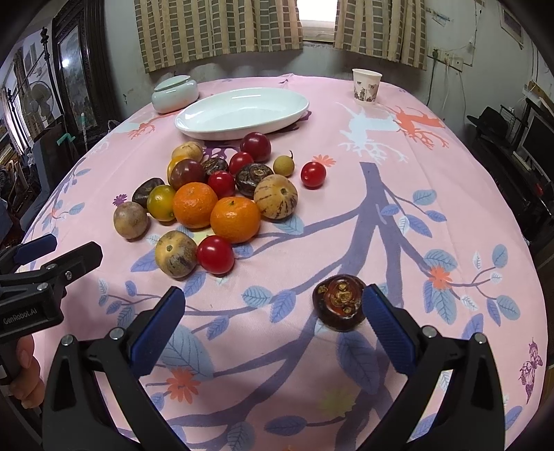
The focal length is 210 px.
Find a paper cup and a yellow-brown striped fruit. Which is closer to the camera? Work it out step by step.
Paper cup: at (366, 80), depth ≈ 36.7 cm
Yellow-brown striped fruit: at (276, 194), depth ≈ 18.9 cm
Comparison: 18.9 < 36.7
Closer: yellow-brown striped fruit
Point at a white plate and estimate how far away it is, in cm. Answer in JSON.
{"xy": [225, 116], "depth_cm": 38.3}
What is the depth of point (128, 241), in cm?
20.2
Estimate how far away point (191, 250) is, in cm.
16.6
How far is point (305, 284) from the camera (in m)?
0.165
